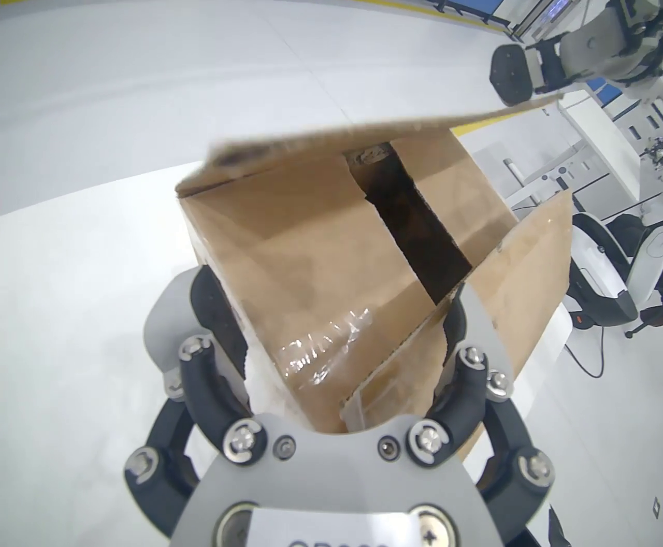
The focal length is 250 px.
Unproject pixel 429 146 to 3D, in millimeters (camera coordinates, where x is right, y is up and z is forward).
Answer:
(88, 125, 240)

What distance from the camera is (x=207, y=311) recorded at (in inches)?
3.57

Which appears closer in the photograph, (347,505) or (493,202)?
(347,505)

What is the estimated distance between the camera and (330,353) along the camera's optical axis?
0.14 metres

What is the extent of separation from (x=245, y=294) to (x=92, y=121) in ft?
4.07

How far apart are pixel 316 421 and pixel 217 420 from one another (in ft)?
0.24

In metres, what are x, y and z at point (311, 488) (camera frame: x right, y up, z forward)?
(-0.006, -0.046, 0.051)

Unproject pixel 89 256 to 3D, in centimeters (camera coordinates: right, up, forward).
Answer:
(-26.6, 1.7, 24.9)

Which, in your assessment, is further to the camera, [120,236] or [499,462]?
[120,236]

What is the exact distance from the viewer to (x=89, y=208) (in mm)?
263

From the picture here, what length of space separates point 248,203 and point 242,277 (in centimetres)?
4.9

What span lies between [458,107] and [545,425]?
228.9 cm

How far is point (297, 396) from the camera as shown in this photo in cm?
12.5

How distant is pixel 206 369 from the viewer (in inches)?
2.88

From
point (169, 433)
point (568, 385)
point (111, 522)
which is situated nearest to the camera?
point (169, 433)

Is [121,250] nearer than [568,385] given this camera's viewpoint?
Yes

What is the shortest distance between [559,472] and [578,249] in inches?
47.46

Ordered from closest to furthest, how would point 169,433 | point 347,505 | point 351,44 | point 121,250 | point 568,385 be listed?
1. point 347,505
2. point 169,433
3. point 121,250
4. point 568,385
5. point 351,44

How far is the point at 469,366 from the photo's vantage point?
7.9cm

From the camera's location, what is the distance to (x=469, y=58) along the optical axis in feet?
7.92

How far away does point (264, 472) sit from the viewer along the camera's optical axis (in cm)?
5.3

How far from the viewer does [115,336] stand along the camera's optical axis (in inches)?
9.30

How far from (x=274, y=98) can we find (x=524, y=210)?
183.7 centimetres
